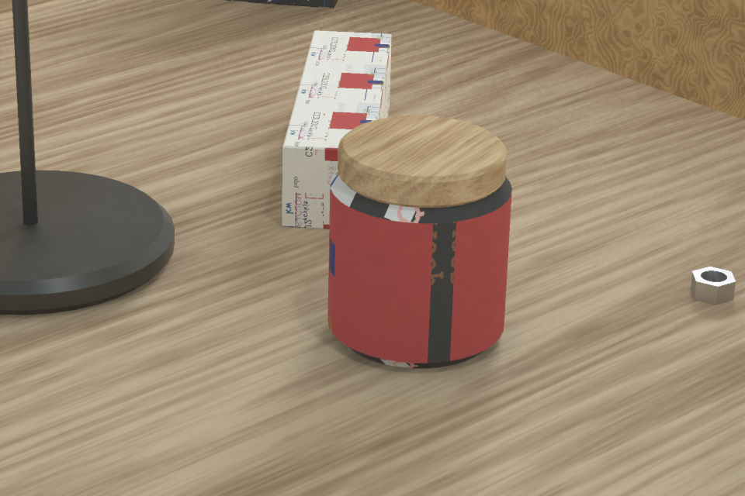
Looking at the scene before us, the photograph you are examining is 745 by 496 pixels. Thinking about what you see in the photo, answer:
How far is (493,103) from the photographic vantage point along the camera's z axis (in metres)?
1.262

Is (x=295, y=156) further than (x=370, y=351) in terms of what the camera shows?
Yes

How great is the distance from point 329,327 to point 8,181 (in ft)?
0.705

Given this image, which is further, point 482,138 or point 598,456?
point 482,138

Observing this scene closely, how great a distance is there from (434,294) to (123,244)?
17.6 centimetres

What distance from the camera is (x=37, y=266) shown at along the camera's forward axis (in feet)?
3.298

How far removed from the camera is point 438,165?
0.931 metres

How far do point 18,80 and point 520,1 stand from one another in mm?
596

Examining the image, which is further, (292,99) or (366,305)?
(292,99)

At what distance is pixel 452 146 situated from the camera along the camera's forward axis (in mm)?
950

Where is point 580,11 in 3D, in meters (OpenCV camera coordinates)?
(0.146, -0.167, 1.492)

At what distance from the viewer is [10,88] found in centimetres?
126.5

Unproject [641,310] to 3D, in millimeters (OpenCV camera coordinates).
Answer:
(129, 30, 1019)

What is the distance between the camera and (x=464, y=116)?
1242 mm

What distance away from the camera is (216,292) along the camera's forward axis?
102.5 cm

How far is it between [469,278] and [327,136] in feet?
0.577

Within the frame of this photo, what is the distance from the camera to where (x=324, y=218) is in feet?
3.580

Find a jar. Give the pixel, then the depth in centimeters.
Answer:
(418, 241), 92.6 centimeters
